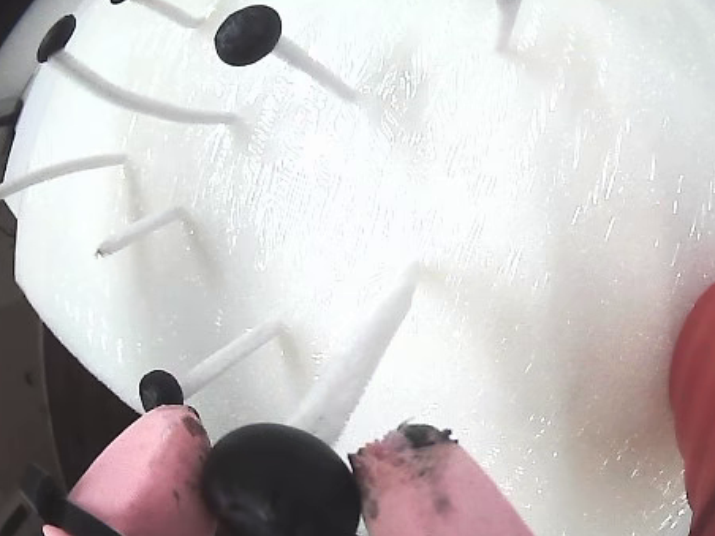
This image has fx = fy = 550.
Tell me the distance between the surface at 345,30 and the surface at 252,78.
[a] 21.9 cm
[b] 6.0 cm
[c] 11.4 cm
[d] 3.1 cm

d

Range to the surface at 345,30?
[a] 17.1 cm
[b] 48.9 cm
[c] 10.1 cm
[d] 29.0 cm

a

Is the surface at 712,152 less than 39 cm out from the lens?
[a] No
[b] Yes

b

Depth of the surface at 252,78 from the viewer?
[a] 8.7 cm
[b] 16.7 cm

b

